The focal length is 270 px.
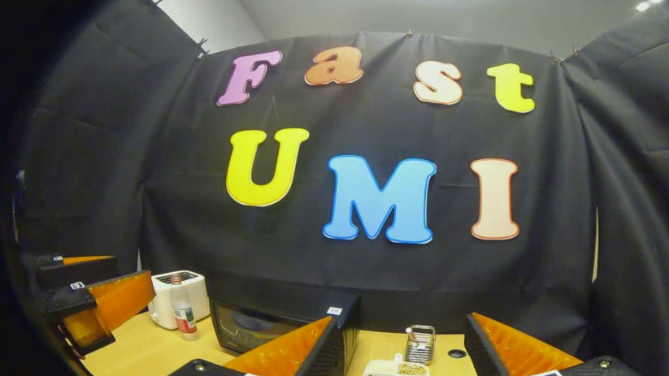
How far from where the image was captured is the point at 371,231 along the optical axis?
0.736 m

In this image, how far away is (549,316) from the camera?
503 mm

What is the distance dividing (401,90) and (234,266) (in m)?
0.915

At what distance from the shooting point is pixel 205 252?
87.1cm

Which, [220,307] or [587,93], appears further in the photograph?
[587,93]

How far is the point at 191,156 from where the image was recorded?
3.287 feet

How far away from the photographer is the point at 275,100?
97.7 centimetres

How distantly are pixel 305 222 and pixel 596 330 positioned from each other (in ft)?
3.498

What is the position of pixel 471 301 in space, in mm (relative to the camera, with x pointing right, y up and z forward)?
(386, -379, 616)

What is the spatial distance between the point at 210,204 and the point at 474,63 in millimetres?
1223

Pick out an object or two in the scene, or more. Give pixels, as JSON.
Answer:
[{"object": "small bottle", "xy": [184, 318]}, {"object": "little wire cup", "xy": [420, 343]}]

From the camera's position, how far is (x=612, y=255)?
0.423m

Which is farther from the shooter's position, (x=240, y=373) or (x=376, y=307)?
(x=376, y=307)

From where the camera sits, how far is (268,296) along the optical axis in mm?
595

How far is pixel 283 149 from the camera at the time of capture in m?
0.889

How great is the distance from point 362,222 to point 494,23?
155.9cm

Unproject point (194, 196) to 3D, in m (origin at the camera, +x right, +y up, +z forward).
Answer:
(-0.568, -0.024, 0.937)

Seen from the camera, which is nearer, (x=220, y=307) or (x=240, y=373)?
(x=240, y=373)
